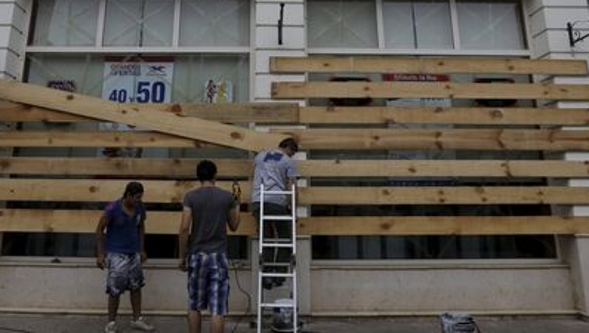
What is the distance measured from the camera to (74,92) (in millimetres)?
6928

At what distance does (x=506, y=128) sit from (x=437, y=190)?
1750mm

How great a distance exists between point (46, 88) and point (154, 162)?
208cm

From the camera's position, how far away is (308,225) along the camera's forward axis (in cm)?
637

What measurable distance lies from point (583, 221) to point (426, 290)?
2521mm

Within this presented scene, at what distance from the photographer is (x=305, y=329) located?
594 centimetres

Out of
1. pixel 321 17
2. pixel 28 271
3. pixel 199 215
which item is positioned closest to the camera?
pixel 199 215

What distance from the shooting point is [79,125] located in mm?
6897

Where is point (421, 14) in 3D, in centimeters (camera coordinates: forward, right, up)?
(765, 215, 263)

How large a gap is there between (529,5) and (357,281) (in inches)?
217

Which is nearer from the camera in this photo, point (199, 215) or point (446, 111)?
point (199, 215)

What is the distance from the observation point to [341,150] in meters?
6.75

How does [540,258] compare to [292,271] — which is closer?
[292,271]

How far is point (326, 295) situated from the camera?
21.2ft

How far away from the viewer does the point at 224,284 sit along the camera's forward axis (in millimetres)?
4462

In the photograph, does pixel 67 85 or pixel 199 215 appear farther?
pixel 67 85

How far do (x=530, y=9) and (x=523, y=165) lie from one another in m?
2.80

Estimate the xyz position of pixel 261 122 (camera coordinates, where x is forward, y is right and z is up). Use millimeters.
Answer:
(6515, -509, 665)

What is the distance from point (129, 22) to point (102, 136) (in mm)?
2138

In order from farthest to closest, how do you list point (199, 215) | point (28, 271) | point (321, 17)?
point (321, 17)
point (28, 271)
point (199, 215)

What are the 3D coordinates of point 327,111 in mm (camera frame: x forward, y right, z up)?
(6688, 480, 834)

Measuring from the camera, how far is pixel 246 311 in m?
6.24

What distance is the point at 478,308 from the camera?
21.9ft
